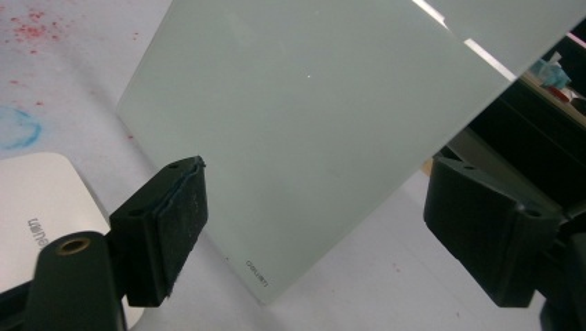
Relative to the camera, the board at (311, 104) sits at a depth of 18.8 centimeters.
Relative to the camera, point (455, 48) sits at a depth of 15.4 centimeters.
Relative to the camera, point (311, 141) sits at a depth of 19.0 centimeters.
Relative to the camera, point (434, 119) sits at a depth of 16.0 centimeters.
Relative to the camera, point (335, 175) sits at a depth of 18.5 centimeters.
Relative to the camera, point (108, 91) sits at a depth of 27.9 centimeters.
